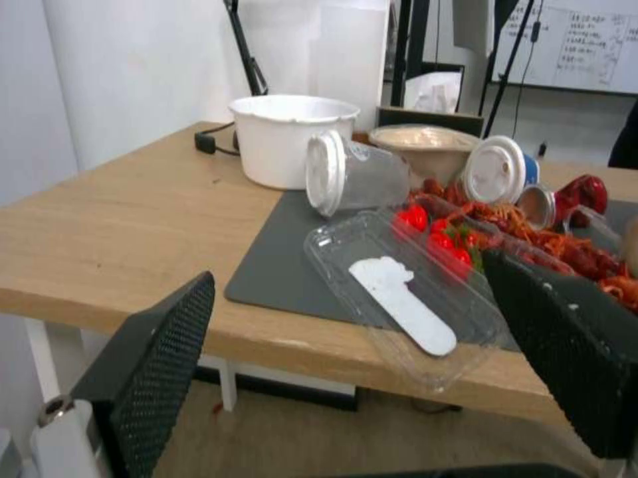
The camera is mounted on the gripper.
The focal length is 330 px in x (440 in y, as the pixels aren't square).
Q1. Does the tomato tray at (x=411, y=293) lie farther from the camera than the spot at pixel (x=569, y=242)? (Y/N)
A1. N

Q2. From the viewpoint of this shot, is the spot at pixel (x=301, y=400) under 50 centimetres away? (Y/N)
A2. N

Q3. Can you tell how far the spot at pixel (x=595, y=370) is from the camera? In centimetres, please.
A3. Estimated at 7.2 centimetres.

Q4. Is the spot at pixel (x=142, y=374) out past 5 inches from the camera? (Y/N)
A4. N

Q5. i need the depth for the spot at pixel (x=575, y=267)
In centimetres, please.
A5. 34.2 centimetres, roughly.

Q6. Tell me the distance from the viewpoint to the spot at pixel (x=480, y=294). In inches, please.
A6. It's roughly 11.2 inches from the lens.

